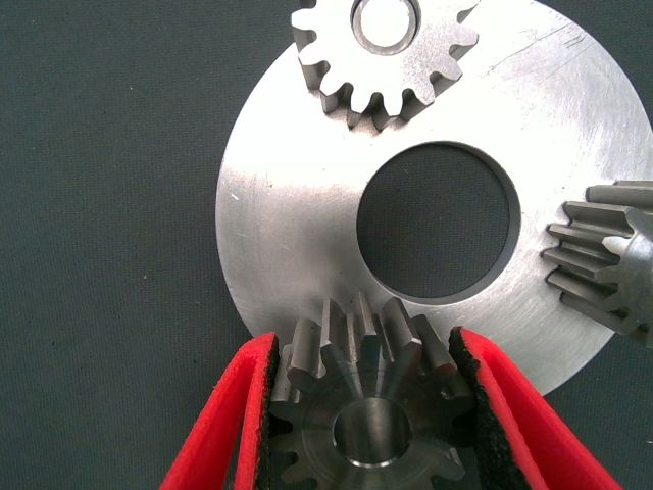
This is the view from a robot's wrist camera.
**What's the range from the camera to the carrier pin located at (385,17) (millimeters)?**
87

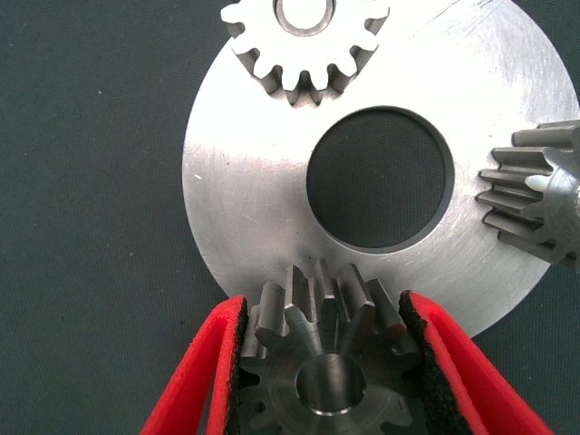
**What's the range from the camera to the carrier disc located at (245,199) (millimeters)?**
122

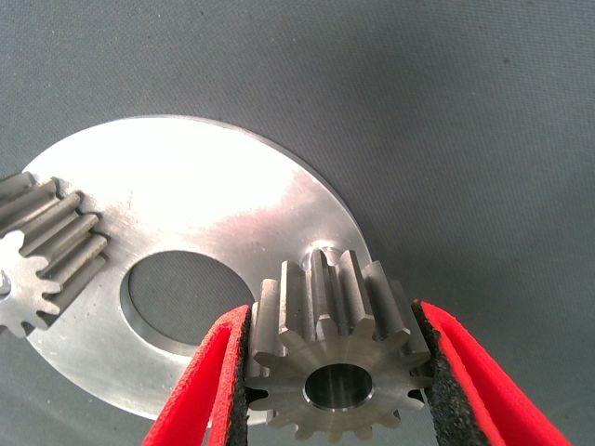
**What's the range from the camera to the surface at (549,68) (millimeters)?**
98

